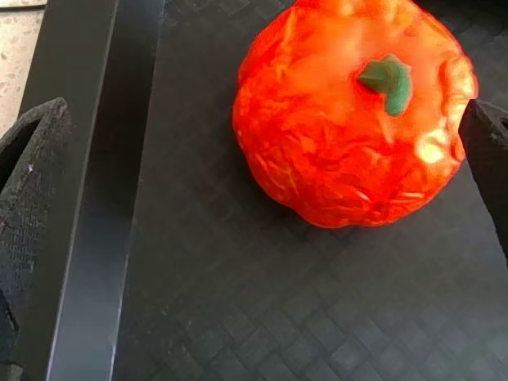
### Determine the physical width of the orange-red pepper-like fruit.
The orange-red pepper-like fruit is roughly 7.9 cm across.

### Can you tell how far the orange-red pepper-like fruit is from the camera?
From where the picture was taken, the orange-red pepper-like fruit is about 15.8 cm away.

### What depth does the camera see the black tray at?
From the viewpoint of this photo, the black tray is 18.0 cm away.

